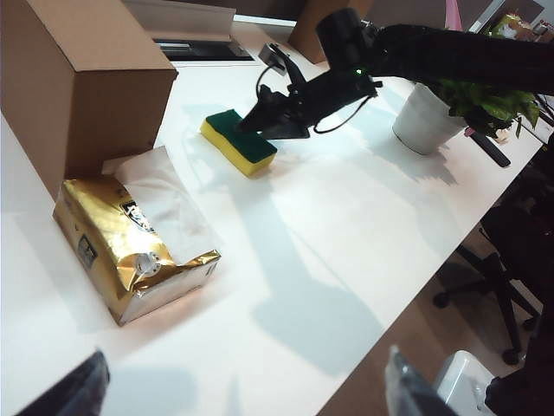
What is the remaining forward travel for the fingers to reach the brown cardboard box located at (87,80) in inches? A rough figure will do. That'd be 10 in.
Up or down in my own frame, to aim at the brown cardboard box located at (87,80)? Up, toward the brown cardboard box located at (87,80).
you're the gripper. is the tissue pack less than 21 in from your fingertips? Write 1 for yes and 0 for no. 1
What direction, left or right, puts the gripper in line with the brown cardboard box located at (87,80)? From what I can see, left.
